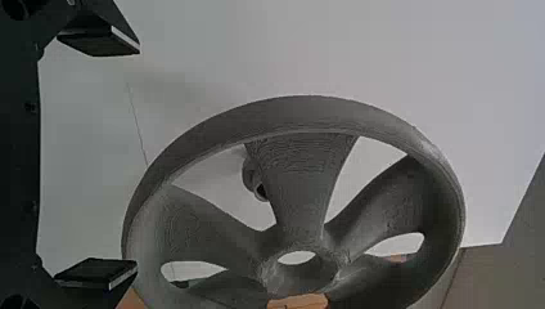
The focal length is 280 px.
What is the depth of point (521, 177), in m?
0.587
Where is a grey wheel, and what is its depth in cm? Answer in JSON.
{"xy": [175, 215], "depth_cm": 22.7}
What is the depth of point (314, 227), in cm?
21.4
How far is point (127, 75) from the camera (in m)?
0.403
